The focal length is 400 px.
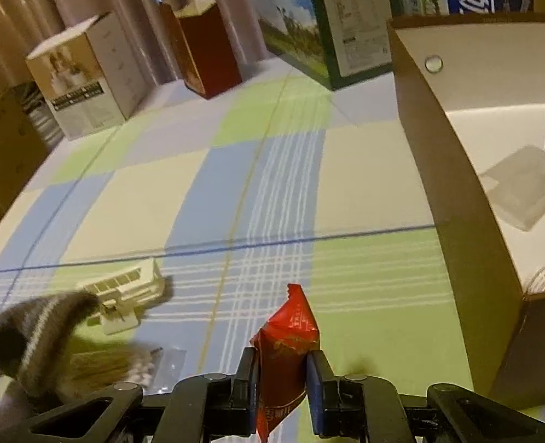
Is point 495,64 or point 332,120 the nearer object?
point 495,64

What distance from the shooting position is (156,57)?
1.464 metres

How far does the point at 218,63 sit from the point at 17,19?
1.414m

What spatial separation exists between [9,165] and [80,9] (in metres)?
0.673

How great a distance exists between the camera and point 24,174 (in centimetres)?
122.9

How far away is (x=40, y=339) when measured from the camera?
0.713 feet

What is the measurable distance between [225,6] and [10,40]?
101.2 centimetres

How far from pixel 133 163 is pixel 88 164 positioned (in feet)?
0.338

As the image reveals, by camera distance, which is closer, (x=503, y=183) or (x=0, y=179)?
(x=503, y=183)

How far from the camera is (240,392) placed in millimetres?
91

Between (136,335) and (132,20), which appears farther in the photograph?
(132,20)

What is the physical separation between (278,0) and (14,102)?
3.804ft

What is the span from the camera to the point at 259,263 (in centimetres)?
33.8

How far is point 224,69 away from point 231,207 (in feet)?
0.999

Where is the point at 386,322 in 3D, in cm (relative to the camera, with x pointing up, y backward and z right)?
(-6.7, -26.3, 7.7)

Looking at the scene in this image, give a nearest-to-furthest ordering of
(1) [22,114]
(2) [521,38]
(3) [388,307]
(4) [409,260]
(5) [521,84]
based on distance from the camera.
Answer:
(3) [388,307] → (4) [409,260] → (2) [521,38] → (5) [521,84] → (1) [22,114]

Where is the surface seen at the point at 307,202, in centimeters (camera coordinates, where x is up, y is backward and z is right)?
(1.7, -37.8, 3.2)

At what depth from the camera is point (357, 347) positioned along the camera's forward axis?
0.255 m

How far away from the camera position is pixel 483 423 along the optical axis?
0.228ft

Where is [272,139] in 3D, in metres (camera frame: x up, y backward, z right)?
(0.097, -0.479, -0.001)

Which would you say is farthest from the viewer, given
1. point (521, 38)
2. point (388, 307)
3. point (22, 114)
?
point (22, 114)

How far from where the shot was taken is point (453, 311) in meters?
0.253

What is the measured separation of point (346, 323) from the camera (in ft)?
0.893
